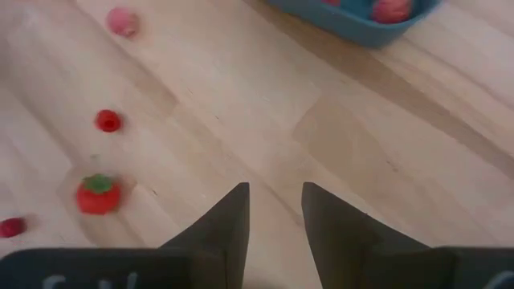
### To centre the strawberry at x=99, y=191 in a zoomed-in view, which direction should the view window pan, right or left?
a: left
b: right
a: left

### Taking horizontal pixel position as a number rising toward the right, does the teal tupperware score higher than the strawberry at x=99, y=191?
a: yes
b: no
a: yes

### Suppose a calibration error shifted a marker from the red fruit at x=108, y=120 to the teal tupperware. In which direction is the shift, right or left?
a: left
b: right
b: right

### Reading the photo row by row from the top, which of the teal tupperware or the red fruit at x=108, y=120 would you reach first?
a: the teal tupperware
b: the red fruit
a: the teal tupperware

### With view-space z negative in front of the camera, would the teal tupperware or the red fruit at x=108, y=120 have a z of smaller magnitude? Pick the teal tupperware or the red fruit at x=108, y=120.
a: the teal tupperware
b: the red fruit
a: the teal tupperware

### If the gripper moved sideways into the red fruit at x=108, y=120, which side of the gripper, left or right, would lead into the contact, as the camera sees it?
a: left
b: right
a: left

